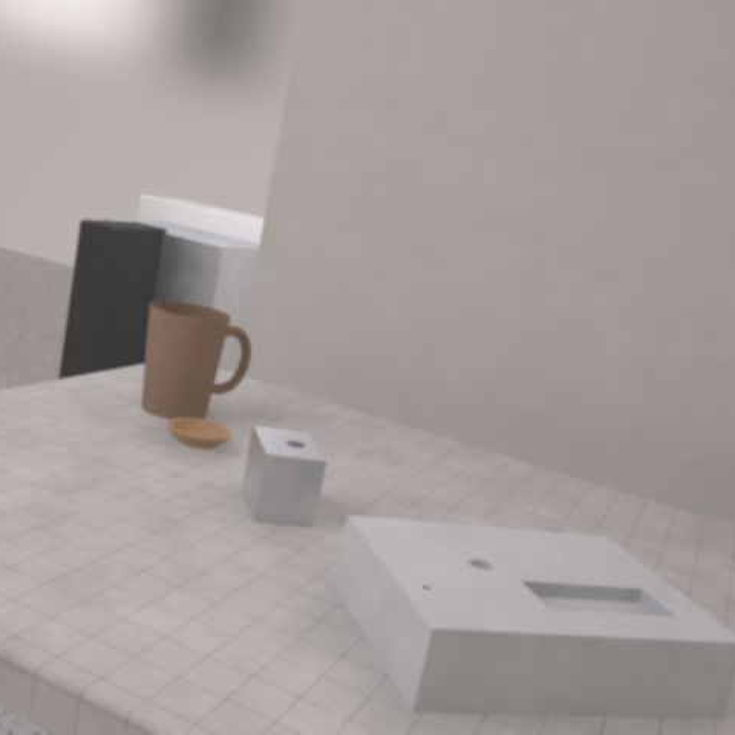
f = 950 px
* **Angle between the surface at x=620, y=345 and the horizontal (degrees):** 90 deg
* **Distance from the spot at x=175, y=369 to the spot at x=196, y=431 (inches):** 2.5 inches
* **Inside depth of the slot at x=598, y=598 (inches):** 0.4 inches
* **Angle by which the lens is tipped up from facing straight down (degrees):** 79 deg
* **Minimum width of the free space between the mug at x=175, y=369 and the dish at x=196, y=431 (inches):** 1.2 inches
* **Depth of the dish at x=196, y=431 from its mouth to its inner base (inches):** 0.4 inches
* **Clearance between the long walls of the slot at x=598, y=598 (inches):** 1.3 inches
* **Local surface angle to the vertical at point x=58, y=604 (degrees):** 90 deg
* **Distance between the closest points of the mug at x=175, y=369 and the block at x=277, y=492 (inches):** 6.4 inches
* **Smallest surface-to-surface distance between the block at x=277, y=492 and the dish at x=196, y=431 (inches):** 3.1 inches
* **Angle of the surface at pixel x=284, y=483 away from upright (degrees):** 0 deg
